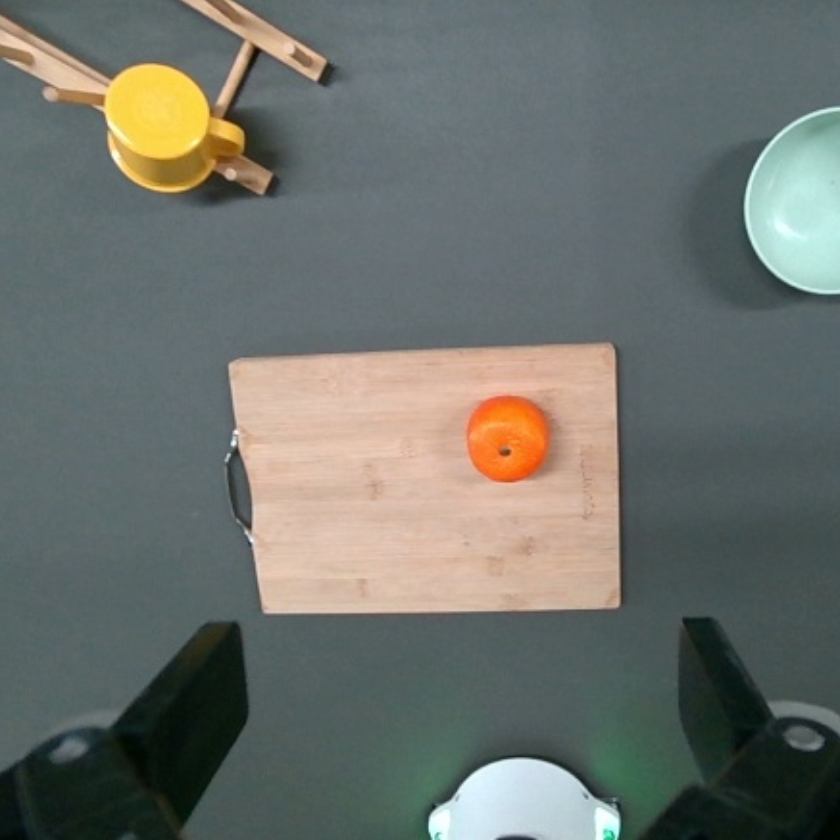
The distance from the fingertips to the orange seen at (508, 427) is 41.7 cm.
